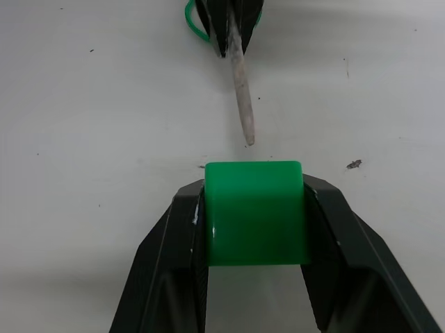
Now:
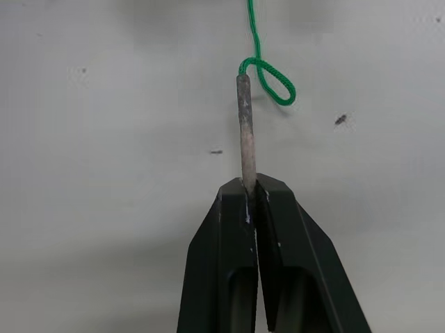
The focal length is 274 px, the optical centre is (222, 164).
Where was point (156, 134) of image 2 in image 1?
[149, 136]
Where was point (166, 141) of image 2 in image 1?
[157, 146]
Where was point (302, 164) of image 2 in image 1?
hidden
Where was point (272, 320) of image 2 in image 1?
on the gripper
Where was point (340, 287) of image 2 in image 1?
on the gripper
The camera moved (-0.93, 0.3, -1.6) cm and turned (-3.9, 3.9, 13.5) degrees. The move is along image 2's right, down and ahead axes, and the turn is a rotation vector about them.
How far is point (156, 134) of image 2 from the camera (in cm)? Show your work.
Same point in image 1: (149, 136)
Lens distortion: small
Without the rotation = (149, 136) rotated by (3.9, -3.9, -13.5) degrees = (121, 137)
Parallax in x = 121 − 156 = -35 px
Pixels from centre = 121 − 222 = -101 px
Depth = (focal length × move right − pixels from centre × move ahead) / parallax = (274 × (-0.93) − (-101) × (-1.6)) / (-35) = (-254.82 − 161.6) / (-35) = -416.42 / (-35) = 11.9 cm
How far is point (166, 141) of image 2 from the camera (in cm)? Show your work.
Same point in image 1: (157, 146)
Lens distortion: small
Without the rotation = (157, 146) rotated by (3.9, -3.9, -13.5) degrees = (132, 145)
Parallax in x = 132 − 166 = -34 px
Pixels from centre = 132 − 222 = -90 px
Depth = (focal length × move right − pixels from centre × move ahead) / parallax = (274 × (-0.93) − (-90) × (-1.6)) / (-34) = (-254.82 − 144) / (-34) = -398.82 / (-34) = 11.7 cm
